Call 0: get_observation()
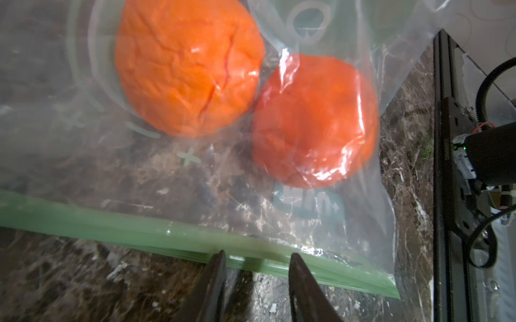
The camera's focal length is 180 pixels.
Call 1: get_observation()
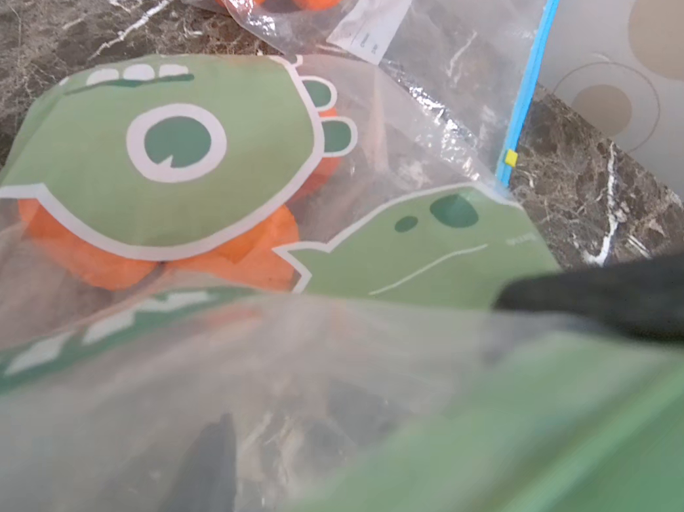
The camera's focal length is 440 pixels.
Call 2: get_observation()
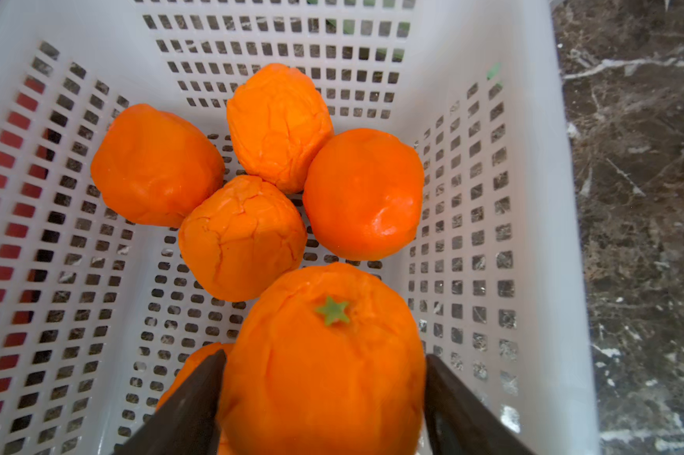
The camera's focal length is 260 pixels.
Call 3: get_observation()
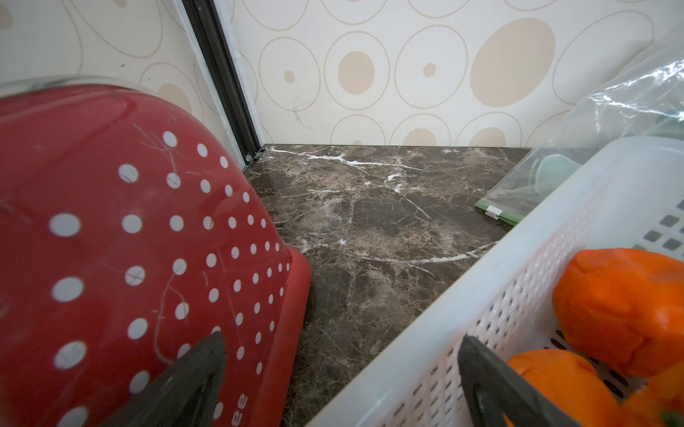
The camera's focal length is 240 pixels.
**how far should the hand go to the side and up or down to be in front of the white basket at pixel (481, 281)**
right 0.073 m; up 0.002 m

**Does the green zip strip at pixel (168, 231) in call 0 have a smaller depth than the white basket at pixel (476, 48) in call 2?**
yes

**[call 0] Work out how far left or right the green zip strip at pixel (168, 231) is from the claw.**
left 0.049 m

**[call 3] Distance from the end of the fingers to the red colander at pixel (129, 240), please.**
0.084 m

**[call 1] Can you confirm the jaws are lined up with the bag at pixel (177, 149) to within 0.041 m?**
no

